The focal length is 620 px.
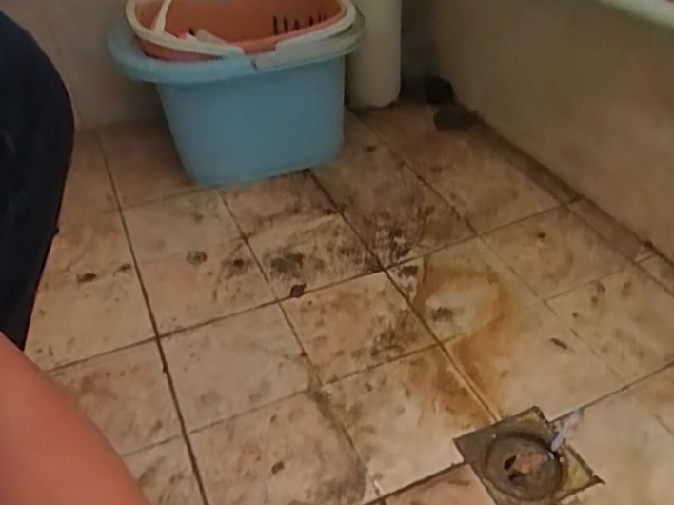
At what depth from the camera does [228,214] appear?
0.93 metres

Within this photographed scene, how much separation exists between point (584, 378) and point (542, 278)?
17.5cm

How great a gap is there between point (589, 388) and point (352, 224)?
39.9 cm

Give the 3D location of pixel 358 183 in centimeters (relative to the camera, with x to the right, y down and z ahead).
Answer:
(3.5, -10.9, 98.9)

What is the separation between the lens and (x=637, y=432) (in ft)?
1.97

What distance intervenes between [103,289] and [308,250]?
0.27 m

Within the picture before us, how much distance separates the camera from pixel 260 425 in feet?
2.08

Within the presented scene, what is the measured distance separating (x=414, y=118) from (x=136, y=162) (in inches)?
18.46

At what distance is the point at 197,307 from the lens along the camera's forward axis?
78.1 centimetres

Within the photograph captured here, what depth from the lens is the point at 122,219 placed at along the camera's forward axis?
925mm

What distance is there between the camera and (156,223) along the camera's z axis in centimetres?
92.9

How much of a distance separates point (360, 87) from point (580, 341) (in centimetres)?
66.7

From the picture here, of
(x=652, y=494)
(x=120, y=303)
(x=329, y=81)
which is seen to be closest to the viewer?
(x=652, y=494)

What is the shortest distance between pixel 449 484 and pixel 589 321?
27.8 centimetres

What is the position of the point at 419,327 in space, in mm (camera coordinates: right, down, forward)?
(99, 90, 734)

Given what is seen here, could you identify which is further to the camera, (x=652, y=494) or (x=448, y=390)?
(x=448, y=390)

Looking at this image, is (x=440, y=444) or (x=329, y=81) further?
(x=329, y=81)

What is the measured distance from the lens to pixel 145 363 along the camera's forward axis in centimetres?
70.5

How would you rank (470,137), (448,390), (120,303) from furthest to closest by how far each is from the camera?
(470,137) > (120,303) > (448,390)

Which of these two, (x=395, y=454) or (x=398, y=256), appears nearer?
(x=395, y=454)

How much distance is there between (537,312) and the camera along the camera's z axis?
0.74 meters

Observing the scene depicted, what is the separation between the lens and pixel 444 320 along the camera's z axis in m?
0.74

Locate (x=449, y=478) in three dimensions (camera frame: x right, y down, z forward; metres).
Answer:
(0.109, 0.218, 0.578)
